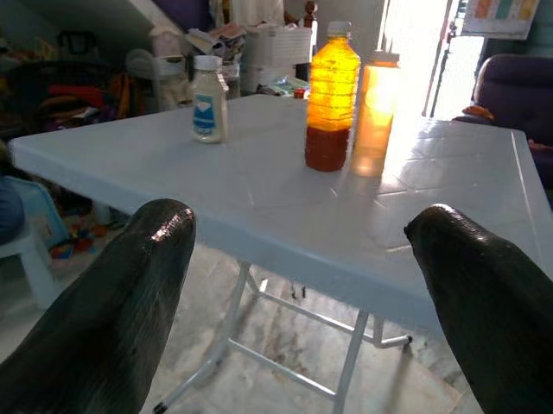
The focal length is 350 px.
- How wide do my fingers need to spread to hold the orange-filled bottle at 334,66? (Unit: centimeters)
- 6.0 centimeters
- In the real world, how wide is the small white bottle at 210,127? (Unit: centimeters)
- 5.4 centimeters
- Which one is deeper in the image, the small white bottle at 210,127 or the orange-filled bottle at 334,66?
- the small white bottle
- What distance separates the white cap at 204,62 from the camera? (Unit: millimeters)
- 544 millimeters
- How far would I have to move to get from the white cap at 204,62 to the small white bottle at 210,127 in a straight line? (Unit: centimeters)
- 10.1 centimeters
